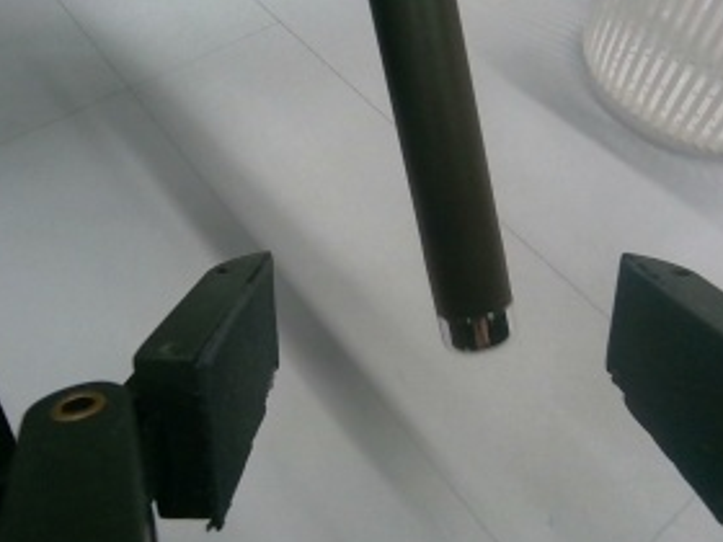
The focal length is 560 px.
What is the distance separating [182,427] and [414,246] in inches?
6.95

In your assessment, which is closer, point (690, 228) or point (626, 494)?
point (626, 494)

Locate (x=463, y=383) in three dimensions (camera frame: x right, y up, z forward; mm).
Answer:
(38, -42, 208)

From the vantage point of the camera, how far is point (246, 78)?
11.76 inches

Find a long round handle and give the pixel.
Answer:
(435, 122)

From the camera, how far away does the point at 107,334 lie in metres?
0.223

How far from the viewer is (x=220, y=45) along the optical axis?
1.027 ft

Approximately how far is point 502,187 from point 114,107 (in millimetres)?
197

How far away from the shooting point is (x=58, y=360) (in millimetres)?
219

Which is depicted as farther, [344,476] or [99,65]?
[99,65]

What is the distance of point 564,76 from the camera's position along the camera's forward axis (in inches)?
11.58

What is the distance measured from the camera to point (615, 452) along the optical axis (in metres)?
0.192

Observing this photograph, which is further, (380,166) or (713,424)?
(380,166)

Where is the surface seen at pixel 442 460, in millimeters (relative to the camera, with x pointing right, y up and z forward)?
(28, -66, 194)

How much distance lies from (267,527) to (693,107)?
24.5cm

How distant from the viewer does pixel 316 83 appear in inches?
11.64

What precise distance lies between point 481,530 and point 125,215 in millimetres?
194

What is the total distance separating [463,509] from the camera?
0.608ft
